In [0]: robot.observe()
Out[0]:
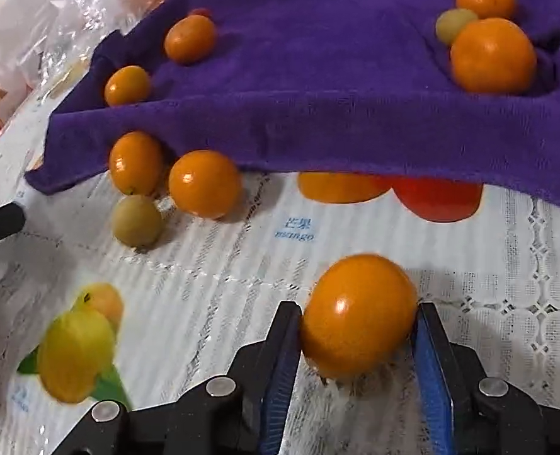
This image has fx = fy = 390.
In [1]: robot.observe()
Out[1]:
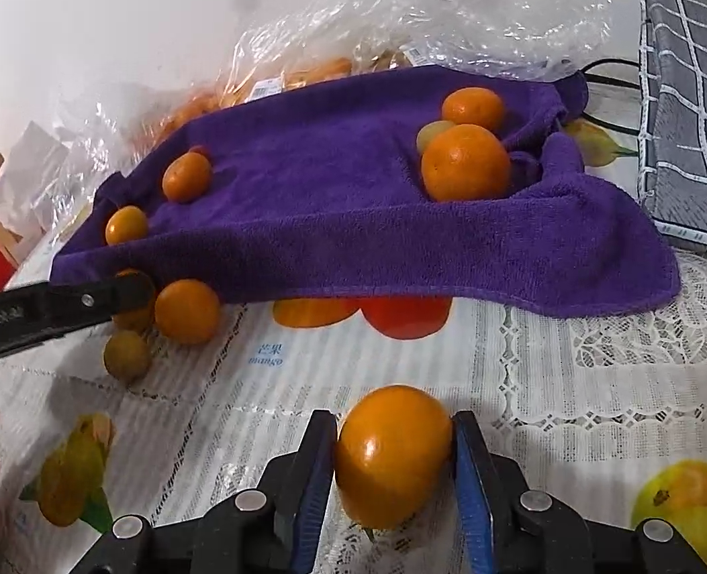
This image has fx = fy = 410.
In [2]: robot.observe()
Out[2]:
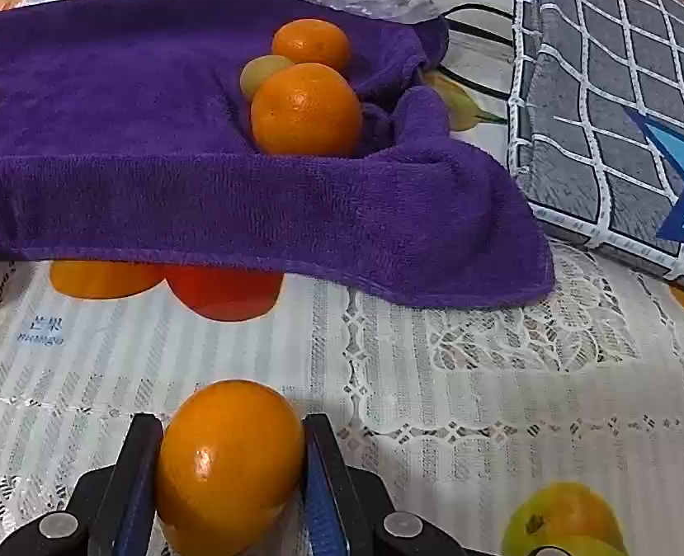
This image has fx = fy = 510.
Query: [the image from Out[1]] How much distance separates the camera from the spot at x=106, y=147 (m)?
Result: 0.41
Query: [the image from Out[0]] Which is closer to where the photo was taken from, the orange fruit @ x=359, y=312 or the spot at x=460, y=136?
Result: orange fruit @ x=359, y=312
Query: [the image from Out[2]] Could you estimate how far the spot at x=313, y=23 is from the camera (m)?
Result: 0.24
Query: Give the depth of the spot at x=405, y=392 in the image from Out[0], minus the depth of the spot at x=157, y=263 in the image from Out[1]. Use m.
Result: -0.09
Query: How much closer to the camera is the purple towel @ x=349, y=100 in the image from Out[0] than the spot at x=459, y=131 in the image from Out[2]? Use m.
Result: 0.10
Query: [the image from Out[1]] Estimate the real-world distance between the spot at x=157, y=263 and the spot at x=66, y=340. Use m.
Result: 0.11
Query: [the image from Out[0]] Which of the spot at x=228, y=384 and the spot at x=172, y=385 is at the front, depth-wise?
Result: spot at x=228, y=384
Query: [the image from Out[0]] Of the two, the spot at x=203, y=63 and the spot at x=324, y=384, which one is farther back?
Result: spot at x=203, y=63
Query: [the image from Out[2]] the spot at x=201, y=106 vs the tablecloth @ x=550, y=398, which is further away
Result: spot at x=201, y=106
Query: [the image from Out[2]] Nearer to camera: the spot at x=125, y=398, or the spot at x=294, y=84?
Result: spot at x=125, y=398
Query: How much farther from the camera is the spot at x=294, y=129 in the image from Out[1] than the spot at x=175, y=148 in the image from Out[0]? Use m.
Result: 0.14
